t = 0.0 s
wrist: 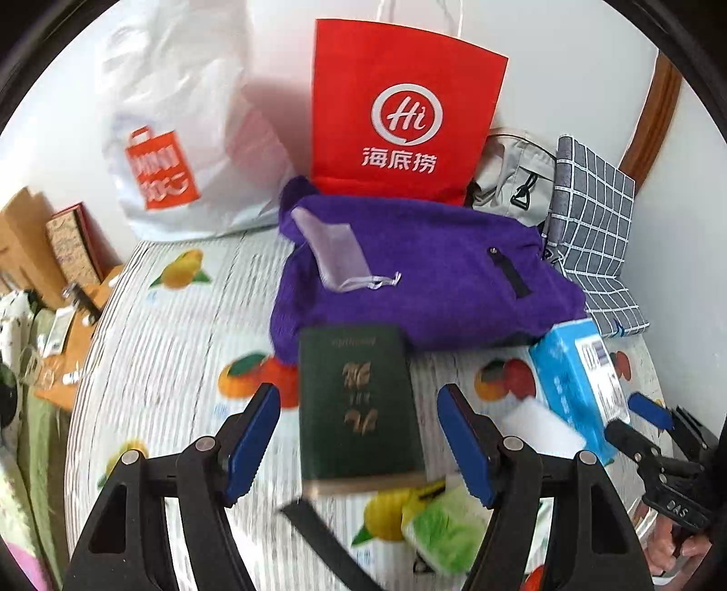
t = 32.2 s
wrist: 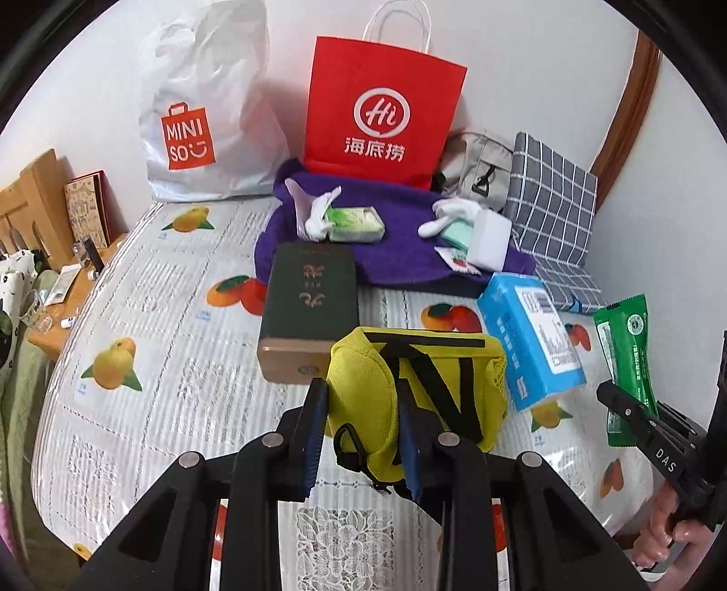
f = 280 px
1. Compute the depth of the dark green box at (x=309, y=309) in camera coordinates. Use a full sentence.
The camera is separated from the dark green box at (x=309, y=309) by 21.9 cm.
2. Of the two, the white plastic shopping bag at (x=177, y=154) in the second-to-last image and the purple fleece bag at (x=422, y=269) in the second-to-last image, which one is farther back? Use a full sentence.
Looking at the white plastic shopping bag at (x=177, y=154) in the second-to-last image and the purple fleece bag at (x=422, y=269) in the second-to-last image, the one further back is the purple fleece bag.
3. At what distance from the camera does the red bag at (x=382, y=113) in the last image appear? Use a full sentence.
The range from the camera to the red bag at (x=382, y=113) in the last image is 34.3 cm.
